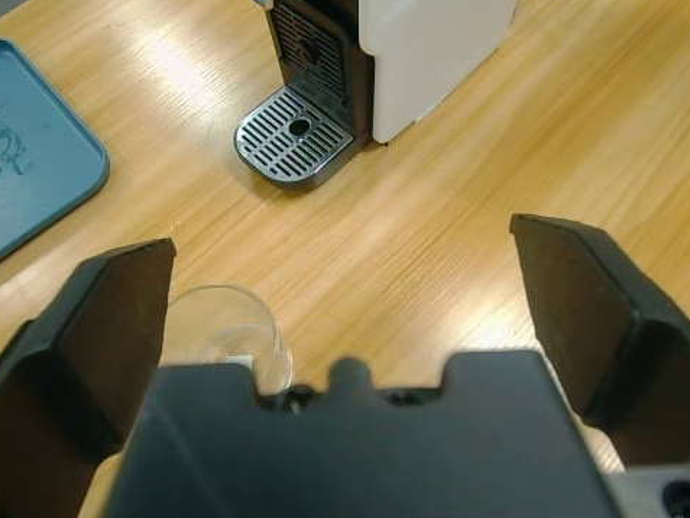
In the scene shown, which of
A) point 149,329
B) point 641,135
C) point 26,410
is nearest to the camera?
point 26,410

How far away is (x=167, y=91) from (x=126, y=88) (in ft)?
0.133

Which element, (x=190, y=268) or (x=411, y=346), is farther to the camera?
(x=190, y=268)

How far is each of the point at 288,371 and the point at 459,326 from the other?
0.128 m

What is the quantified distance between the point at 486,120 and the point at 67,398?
1.274 feet

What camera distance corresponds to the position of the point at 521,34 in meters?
0.430

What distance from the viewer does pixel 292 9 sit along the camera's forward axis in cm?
28.5

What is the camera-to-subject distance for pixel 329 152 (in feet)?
1.145

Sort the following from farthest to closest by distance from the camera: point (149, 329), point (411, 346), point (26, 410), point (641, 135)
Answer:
point (641, 135)
point (411, 346)
point (149, 329)
point (26, 410)

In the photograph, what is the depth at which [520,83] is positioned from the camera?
405 millimetres

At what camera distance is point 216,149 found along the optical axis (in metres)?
0.383

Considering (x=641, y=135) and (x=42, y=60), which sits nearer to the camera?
(x=641, y=135)

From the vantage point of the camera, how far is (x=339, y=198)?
14.19 inches

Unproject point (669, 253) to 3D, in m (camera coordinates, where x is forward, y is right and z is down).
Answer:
(0.333, 0.250, -0.004)

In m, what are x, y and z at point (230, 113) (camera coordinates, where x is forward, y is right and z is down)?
(0.398, -0.105, -0.134)

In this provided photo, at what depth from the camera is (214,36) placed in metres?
0.438

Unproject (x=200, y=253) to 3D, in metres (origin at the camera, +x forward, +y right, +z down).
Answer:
(0.343, -0.116, -0.004)

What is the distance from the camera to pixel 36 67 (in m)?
0.427

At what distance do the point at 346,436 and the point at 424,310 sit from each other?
27.9cm

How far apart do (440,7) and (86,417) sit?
0.314 meters

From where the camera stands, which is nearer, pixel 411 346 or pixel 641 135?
pixel 411 346

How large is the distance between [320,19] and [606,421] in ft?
0.894

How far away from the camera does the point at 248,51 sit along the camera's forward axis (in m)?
0.429
